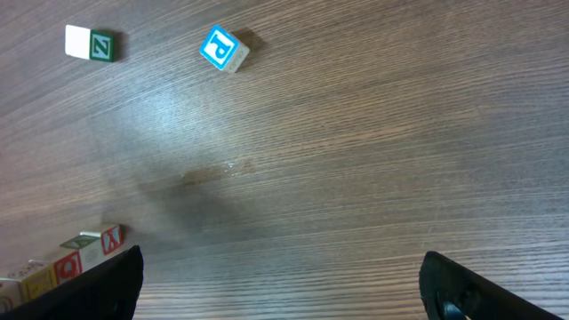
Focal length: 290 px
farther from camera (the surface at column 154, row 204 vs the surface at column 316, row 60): The surface at column 154, row 204.
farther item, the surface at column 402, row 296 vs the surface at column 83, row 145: The surface at column 83, row 145.
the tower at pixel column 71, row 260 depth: 298 millimeters.
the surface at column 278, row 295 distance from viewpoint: 329 millimeters.
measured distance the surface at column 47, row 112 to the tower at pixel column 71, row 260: 188 millimeters.
